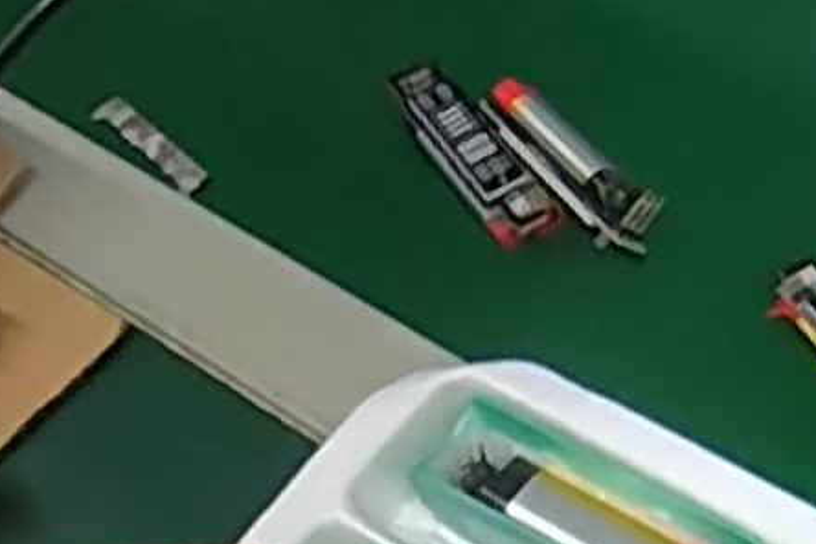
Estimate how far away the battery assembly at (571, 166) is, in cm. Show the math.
Edge pixels: (479, 103), (646, 246)
Actual size: about 6.3 cm
Size in the image = sqrt((646 - 479)^2 + (246 - 103)^2) = 220 px
Focal length: about 1460 px
Distance = focal length * actual size / size in the image = 1460 * 6.3 / 220 = 41.8 cm
